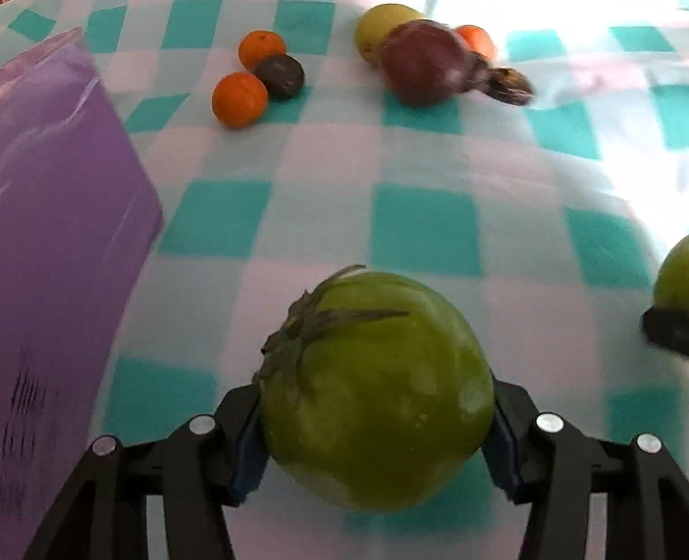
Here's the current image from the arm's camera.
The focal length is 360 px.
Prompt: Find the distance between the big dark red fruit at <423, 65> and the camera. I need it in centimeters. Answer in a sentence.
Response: The camera is separated from the big dark red fruit at <423, 65> by 21.1 cm.

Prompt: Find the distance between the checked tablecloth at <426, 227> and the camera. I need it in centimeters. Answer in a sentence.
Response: The camera is separated from the checked tablecloth at <426, 227> by 18.2 cm.

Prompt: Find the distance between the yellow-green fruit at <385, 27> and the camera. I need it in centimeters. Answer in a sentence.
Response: The camera is separated from the yellow-green fruit at <385, 27> by 23.0 cm.

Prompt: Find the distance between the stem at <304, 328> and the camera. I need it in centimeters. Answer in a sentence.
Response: The camera is separated from the stem at <304, 328> by 8.3 cm.

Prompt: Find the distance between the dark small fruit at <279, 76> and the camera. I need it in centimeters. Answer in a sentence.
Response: The camera is separated from the dark small fruit at <279, 76> by 23.9 cm.

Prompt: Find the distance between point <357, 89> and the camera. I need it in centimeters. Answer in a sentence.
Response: The camera is separated from point <357, 89> by 26.8 cm.

